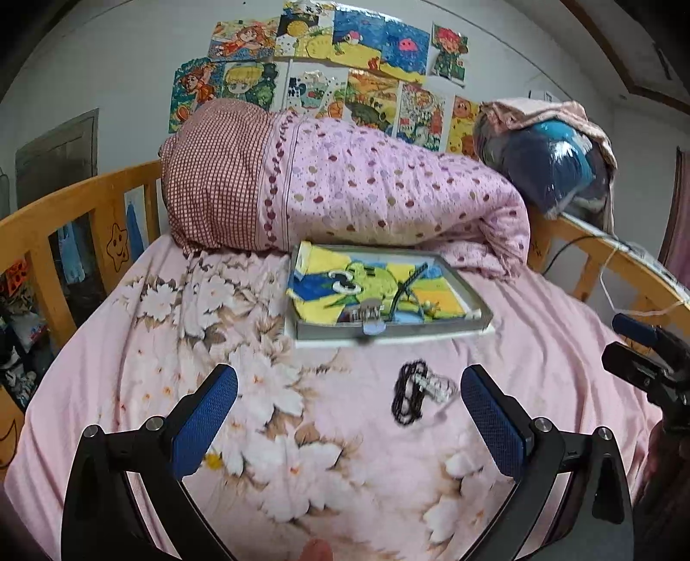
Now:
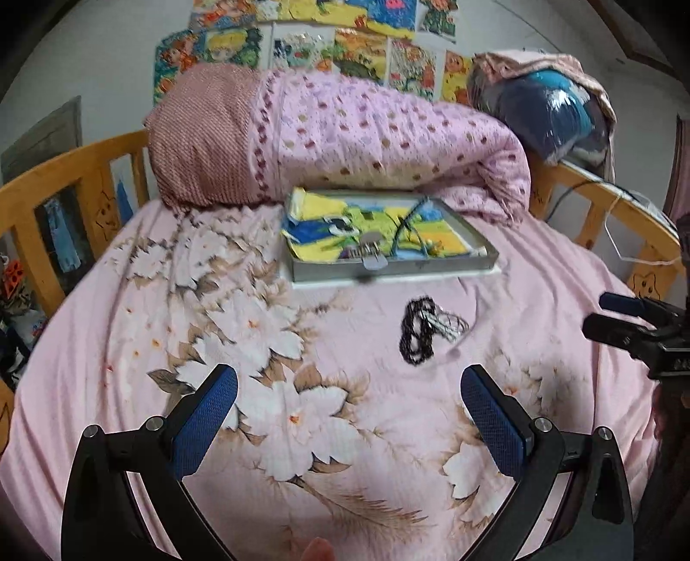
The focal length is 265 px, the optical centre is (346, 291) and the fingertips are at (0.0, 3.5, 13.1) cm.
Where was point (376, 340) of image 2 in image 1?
[370, 402]
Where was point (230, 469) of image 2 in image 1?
[235, 509]
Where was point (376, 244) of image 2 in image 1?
[376, 309]
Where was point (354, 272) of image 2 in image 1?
[354, 333]
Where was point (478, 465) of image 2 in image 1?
[453, 516]
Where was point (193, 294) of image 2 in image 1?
[202, 345]
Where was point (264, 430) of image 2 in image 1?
[266, 478]
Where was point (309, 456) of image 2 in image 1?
[306, 502]
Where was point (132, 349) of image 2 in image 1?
[143, 392]
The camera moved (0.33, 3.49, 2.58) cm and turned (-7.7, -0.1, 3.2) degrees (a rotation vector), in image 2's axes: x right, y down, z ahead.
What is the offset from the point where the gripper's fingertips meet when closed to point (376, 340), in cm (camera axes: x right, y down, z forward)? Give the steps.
Same point in image 1: (370, 402)
Lens distortion: too large to triangulate
Depth by eye ≈ 27.6 cm
Right of the camera = (x - centre x) · depth / focal length = (376 - 346) · 27.6 / 265 = 3.1 cm
Down from the camera = (y - centre y) · depth / focal length = (340 - 291) · 27.6 / 265 = 5.1 cm
From the fingertips = (right, down, depth) - fingertips = (3.1, 5.1, 27.6) - (0.0, 3.5, 13.1) = (3.1, 1.6, 14.5) cm
Is that point where the fingertips would close? no
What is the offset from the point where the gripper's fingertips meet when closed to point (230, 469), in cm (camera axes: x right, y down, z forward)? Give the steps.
Same point in image 1: (235, 509)
Lens distortion: too large to triangulate
Depth by eye ≈ 15.1 cm
Right of the camera ≈ -8.7 cm
Down from the camera ≈ 13.3 cm
From the fingertips = (right, down, depth) - fingertips = (-8.7, 13.3, 15.1) - (0.0, 3.5, 13.1) = (-8.7, 9.8, 2.0) cm
Is that point where the fingertips would close? no
